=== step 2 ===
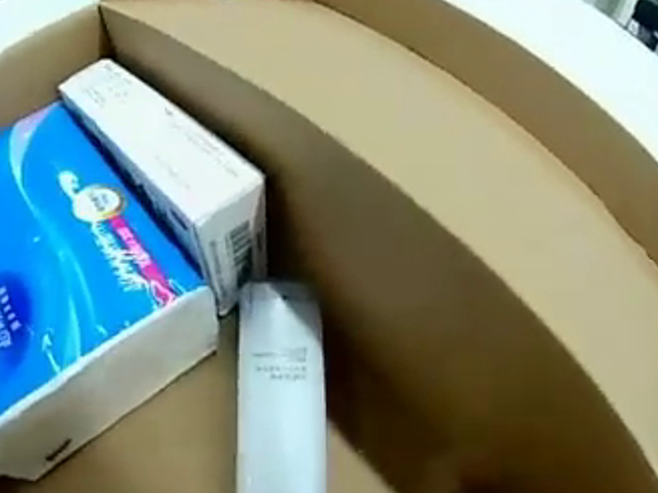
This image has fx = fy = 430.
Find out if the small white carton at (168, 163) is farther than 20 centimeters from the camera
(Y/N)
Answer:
N
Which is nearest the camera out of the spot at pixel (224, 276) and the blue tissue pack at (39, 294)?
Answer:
In the depth comparison of the spot at pixel (224, 276) and the blue tissue pack at (39, 294), the closer one is the blue tissue pack at (39, 294).
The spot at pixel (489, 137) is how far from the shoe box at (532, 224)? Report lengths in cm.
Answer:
Measured point to point, the shoe box at (532, 224) and the spot at pixel (489, 137) are 5.8 centimeters apart.
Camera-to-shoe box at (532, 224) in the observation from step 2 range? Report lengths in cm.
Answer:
The shoe box at (532, 224) in the observation from step 2 is at a depth of 11.4 centimeters.
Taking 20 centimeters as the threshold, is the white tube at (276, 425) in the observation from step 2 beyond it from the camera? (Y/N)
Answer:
N
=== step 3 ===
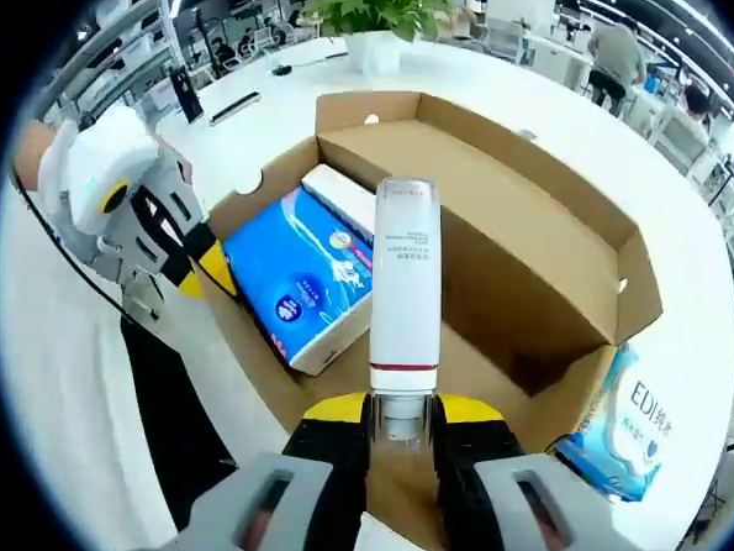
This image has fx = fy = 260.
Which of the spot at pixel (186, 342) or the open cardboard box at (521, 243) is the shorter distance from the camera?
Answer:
Weighing the spot at pixel (186, 342) against the open cardboard box at (521, 243) for camera distance, the nearer is the open cardboard box at (521, 243).
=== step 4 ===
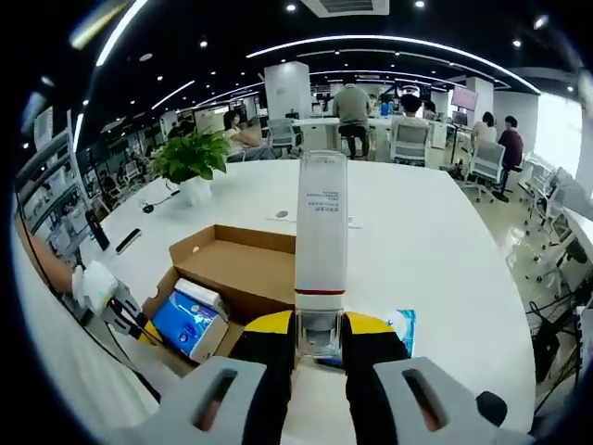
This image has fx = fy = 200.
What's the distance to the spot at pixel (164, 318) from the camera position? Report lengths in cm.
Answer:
In this image, the depth of the spot at pixel (164, 318) is roughly 25.2 centimeters.
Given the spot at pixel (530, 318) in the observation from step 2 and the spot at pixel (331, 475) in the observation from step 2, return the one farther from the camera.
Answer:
Comparing the spot at pixel (331, 475) in the observation from step 2 and the spot at pixel (530, 318) in the observation from step 2, the more distant object is the spot at pixel (331, 475) in the observation from step 2.
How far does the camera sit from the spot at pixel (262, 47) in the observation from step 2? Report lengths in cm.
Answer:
By my estimate, the spot at pixel (262, 47) in the observation from step 2 is 14.3 centimeters from the camera.
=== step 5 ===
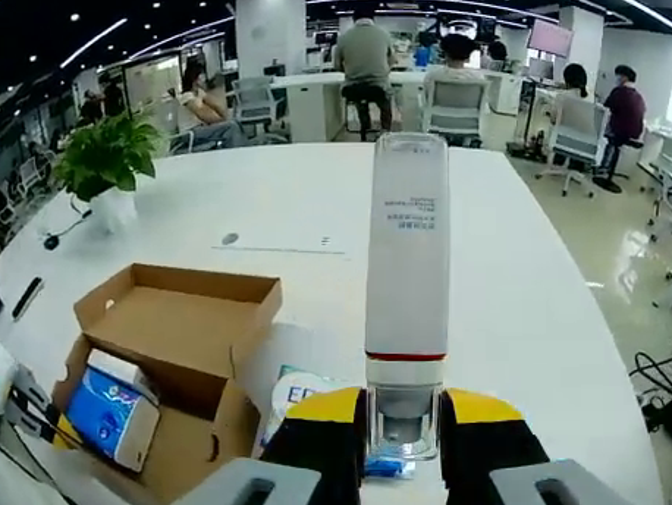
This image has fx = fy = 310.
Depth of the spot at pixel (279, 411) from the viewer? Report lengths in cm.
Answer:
By my estimate, the spot at pixel (279, 411) is 26.9 centimeters from the camera.
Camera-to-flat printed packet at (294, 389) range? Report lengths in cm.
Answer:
The flat printed packet at (294, 389) sits 28.5 centimeters from the camera.
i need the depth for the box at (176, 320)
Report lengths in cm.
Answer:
Along the camera's viewing axis, the box at (176, 320) is 37.7 centimeters out.
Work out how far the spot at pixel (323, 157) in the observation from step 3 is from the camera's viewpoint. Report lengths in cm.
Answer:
The camera depth at the spot at pixel (323, 157) in the observation from step 3 is 22.7 centimeters.
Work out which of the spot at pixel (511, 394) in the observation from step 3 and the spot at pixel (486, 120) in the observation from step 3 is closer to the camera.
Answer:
In the comparison between the spot at pixel (511, 394) in the observation from step 3 and the spot at pixel (486, 120) in the observation from step 3, the closer to the camera is the spot at pixel (511, 394) in the observation from step 3.
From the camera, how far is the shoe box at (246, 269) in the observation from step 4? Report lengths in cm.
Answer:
Looking through the camera, the shoe box at (246, 269) in the observation from step 4 is about 34.0 centimeters away.
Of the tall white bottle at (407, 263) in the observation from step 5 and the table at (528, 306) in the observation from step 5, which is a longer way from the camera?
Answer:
Of the tall white bottle at (407, 263) in the observation from step 5 and the table at (528, 306) in the observation from step 5, the more remote from the camera is the table.
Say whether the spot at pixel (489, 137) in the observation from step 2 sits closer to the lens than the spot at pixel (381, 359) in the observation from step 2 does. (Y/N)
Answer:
N
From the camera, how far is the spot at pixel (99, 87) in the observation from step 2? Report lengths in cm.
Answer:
The z-distance from the camera to the spot at pixel (99, 87) in the observation from step 2 is 15.0 centimeters.
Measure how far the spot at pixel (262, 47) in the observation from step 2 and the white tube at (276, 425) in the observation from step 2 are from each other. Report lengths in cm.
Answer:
The segment joining the spot at pixel (262, 47) in the observation from step 2 and the white tube at (276, 425) in the observation from step 2 has a length of 13.0 centimeters.
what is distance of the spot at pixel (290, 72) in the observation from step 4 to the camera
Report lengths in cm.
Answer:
The spot at pixel (290, 72) in the observation from step 4 sits 417.8 centimeters from the camera.
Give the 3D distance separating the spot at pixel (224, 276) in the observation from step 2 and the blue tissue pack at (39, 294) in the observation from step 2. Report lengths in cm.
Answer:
Measured in 3D, the distance from the spot at pixel (224, 276) in the observation from step 2 to the blue tissue pack at (39, 294) in the observation from step 2 is 6.2 centimeters.
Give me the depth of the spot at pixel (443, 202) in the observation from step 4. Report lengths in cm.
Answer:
The estimated depth of the spot at pixel (443, 202) in the observation from step 4 from the camera is 59.8 centimeters.
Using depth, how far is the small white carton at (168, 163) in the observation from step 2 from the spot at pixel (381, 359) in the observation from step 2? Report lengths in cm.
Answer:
Straight-line distance, the small white carton at (168, 163) in the observation from step 2 to the spot at pixel (381, 359) in the observation from step 2: 9.3 centimeters.
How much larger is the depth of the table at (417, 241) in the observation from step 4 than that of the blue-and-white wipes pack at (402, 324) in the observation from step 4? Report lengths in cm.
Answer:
From the camera, the table at (417, 241) in the observation from step 4 is more distant than the blue-and-white wipes pack at (402, 324) in the observation from step 4 by 22.7 centimeters.
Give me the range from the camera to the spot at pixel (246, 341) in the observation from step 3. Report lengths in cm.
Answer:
The camera's distance to the spot at pixel (246, 341) in the observation from step 3 comes out to 15.5 centimeters.
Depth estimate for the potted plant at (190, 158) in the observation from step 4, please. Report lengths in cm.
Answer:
In camera coordinates, the potted plant at (190, 158) in the observation from step 4 has a depth of 62.2 centimeters.
